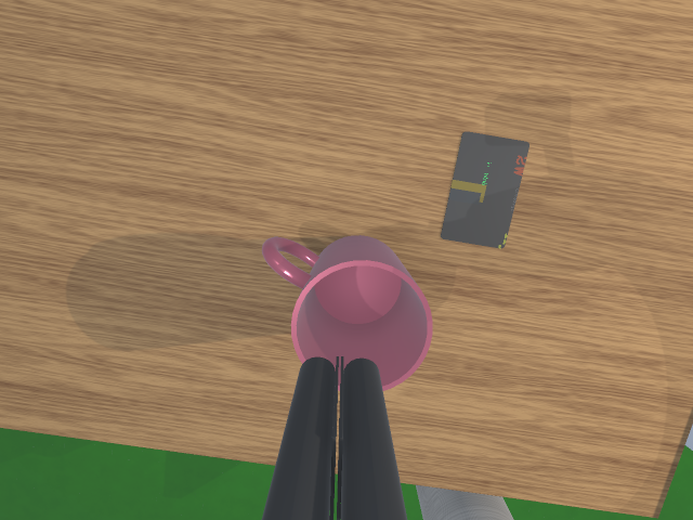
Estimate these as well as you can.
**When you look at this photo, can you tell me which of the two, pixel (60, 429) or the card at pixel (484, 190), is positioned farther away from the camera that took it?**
Pixel (60, 429)

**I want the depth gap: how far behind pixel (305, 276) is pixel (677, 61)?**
6.1 cm

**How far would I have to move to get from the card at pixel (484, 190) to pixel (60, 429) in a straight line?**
43.4 cm

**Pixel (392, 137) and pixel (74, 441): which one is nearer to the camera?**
Pixel (392, 137)

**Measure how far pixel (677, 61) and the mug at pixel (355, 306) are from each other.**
30.8 cm

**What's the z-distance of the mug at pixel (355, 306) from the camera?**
31.1 cm

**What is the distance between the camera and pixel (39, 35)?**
27.7 cm

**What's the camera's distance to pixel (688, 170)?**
29.2 cm

